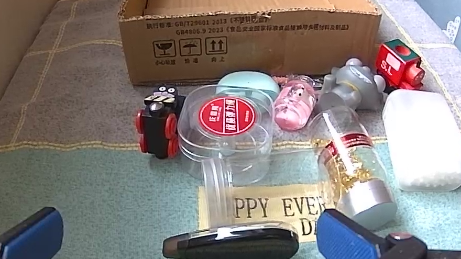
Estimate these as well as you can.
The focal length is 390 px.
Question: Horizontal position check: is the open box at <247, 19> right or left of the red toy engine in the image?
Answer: Left

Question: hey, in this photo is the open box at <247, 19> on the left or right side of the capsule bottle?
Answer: Left

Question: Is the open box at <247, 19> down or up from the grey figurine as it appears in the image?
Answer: Up

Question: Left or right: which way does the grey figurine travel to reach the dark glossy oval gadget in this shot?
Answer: Left

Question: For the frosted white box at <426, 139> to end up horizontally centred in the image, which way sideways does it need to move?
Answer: Left

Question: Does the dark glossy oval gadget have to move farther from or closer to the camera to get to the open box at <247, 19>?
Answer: Farther

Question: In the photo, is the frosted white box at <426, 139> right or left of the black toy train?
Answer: Right

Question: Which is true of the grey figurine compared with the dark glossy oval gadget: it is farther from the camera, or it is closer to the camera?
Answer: Farther

